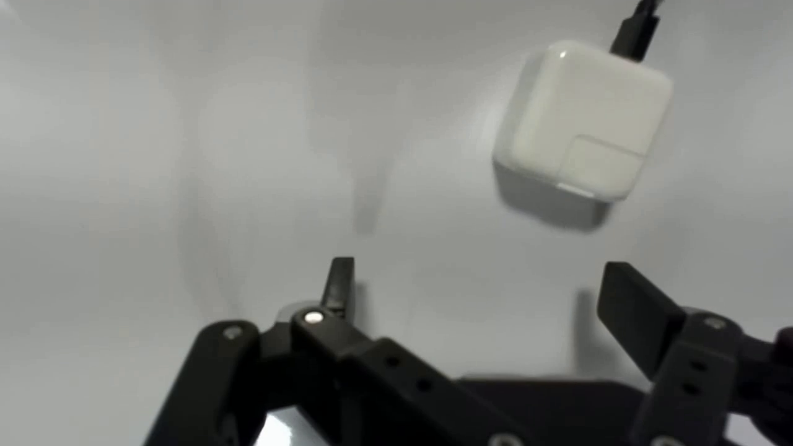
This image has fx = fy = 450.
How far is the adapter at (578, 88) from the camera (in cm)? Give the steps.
Real span ≈ 4.8 cm
Opposite edges: (525, 68), (661, 120)
Span in pixels = √((661 - 525)² + (120 - 68)²) = 146 px
Depth = focal length · real span / span in pixels = 450 · 4.8 / 146 = 14.8 cm
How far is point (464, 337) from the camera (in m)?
0.193
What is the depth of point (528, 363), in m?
0.198
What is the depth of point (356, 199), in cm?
17.7
